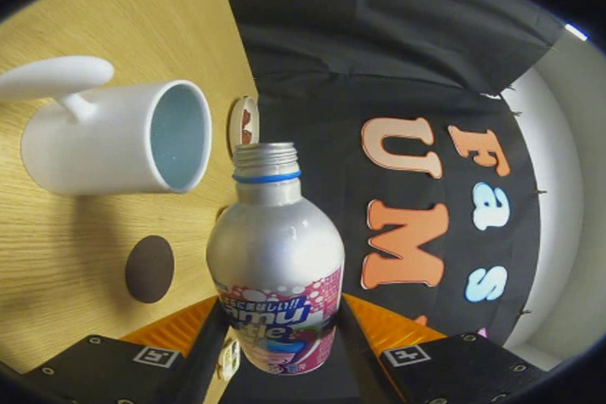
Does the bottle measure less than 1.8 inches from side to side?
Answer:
no
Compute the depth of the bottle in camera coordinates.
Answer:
From the lens, the bottle is about 4.0 inches away.
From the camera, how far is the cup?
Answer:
The cup is at a depth of 4.0 inches.
